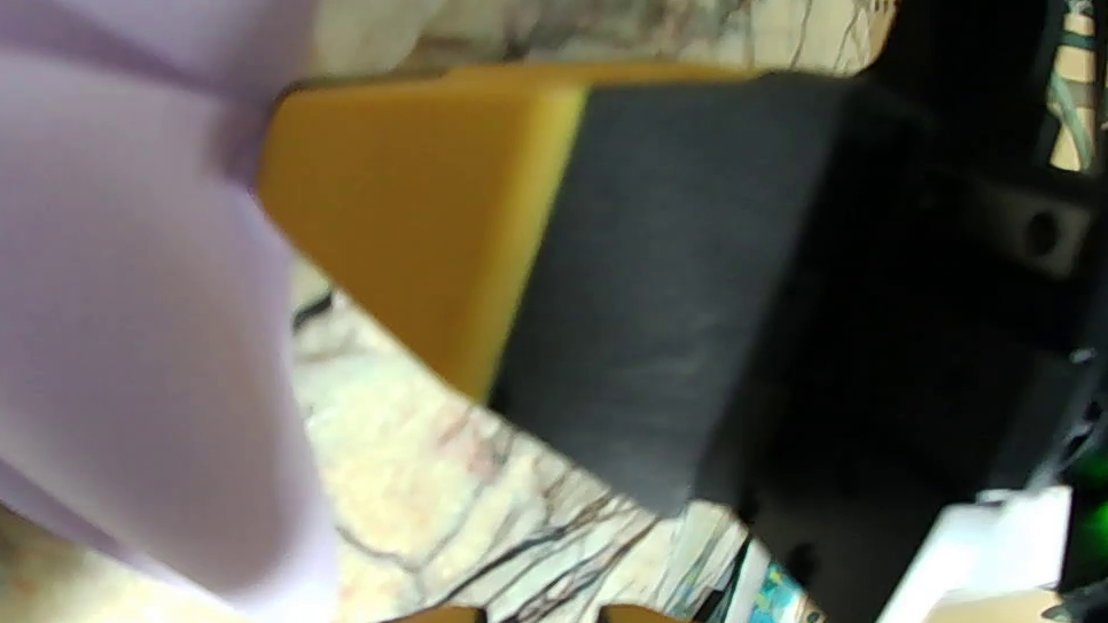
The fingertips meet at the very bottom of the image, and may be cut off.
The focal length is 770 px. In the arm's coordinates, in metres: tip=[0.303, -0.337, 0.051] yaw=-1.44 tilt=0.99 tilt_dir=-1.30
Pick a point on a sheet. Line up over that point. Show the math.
Sheet: at (87, 34)
Going straight down, the gripper lands at: (282, 493)
Error right in the picture ≈ -0.022 m
Error up in the picture ≈ 0.072 m
Picture right, in the arm's axes = (cos(yaw), sin(yaw)) = (cos(-1.44), sin(-1.44)) = (0.130, -0.991)
Picture up, in the arm's axes = (-sin(yaw), cos(yaw)) = (0.991, 0.130)
Move = error right × picture right + error up × picture up = -0.022 × (0.130, -0.991) + 0.072 × (0.991, 0.130) = (0.068, 0.031) m
Goal = tip + move = (0.303, -0.337) + (0.068, 0.031) = (0.371, -0.306) m
Distance to move = √(0.068² + 0.031²) = 0.075 m
Already lined up (within 0.02 m)? 0.075 ≥ 0.02, so no
